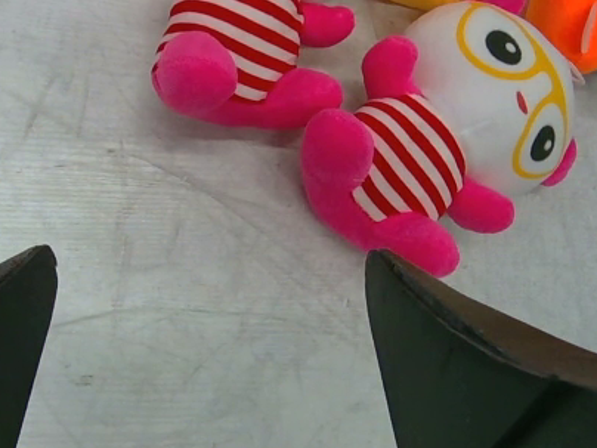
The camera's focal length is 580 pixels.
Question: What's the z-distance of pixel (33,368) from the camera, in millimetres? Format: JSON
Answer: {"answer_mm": 126}

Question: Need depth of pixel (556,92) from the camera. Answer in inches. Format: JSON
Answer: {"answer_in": 13.5}

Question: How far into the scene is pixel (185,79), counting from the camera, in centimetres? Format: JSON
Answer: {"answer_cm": 26.8}

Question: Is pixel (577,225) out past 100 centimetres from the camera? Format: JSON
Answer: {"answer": false}

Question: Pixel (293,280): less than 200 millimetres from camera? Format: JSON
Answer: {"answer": false}

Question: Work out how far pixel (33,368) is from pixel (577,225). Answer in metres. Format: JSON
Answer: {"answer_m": 0.407}

